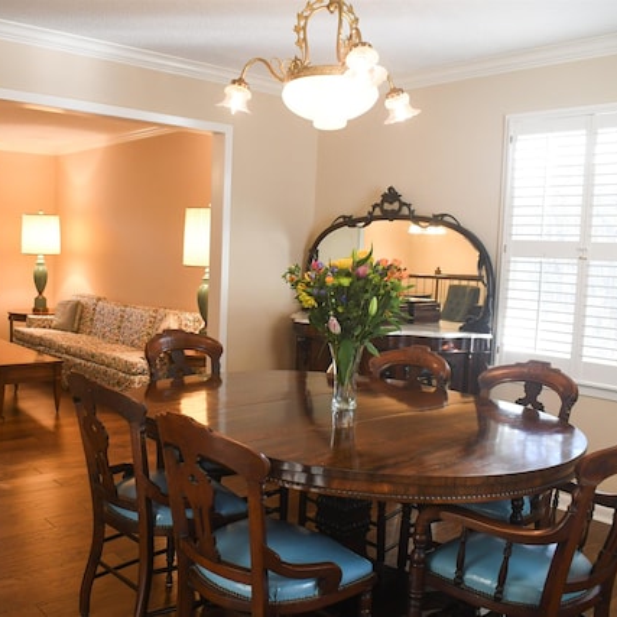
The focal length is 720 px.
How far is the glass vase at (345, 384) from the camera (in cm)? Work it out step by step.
Endpoints: (347, 340), (347, 427)
Real span ≈ 32.1 cm
Span in the image = 427 − 340 = 87 px
Depth = focal length × real span ÷ span in the image = 720 × 32.1 ÷ 87 = 265.7 cm
